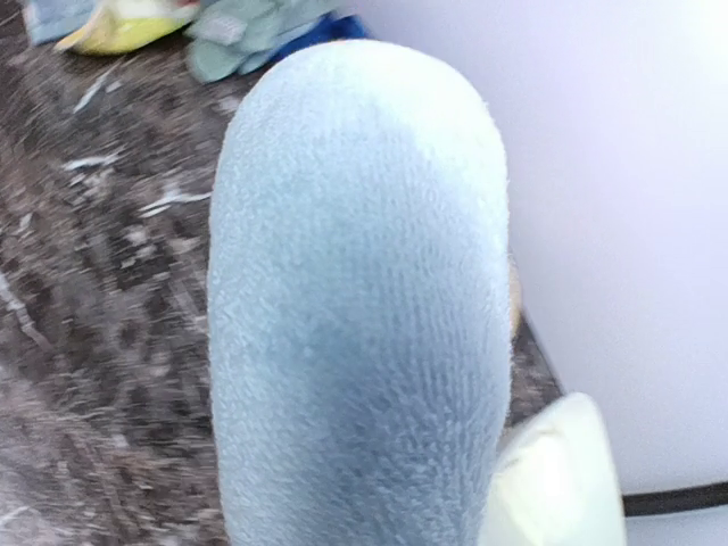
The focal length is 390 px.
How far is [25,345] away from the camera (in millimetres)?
173

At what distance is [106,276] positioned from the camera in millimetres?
219

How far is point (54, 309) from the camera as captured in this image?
0.626ft

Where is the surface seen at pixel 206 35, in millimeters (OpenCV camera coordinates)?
(-133, -215, 290)

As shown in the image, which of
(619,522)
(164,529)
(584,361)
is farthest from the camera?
(584,361)

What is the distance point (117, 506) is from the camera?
17.1 cm

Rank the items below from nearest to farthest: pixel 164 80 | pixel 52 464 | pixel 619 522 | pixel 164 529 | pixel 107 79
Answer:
1. pixel 52 464
2. pixel 164 529
3. pixel 107 79
4. pixel 164 80
5. pixel 619 522

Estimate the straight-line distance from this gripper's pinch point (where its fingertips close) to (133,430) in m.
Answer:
0.17

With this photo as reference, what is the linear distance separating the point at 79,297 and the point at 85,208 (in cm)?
6.4

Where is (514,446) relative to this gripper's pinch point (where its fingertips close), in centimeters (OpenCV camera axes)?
(14.0, 9.8, 20.4)

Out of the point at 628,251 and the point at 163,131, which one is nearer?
the point at 163,131

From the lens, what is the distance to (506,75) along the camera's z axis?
1.336ft

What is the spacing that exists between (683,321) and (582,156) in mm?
243

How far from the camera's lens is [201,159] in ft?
0.95

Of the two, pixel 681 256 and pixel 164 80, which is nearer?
pixel 164 80

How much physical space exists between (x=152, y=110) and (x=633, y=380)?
641mm

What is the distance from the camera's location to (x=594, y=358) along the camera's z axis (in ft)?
1.51

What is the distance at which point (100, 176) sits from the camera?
9.28 inches

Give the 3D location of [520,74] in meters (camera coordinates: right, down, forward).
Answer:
(0.200, -0.239, 0.396)

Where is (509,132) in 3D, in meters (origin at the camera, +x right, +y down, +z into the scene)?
(0.193, -0.175, 0.436)

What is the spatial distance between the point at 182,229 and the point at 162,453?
15.4cm

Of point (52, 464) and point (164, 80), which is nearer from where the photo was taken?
point (52, 464)

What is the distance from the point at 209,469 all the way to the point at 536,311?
453 millimetres

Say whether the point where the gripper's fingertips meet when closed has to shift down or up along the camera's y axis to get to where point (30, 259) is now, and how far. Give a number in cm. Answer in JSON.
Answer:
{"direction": "up", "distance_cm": 6.1}

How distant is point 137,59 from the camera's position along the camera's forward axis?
0.28 meters

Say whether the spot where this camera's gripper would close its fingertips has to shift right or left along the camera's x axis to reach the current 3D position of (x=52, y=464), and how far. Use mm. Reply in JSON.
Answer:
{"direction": "left", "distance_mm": 173}

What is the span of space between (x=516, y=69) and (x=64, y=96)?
471 mm
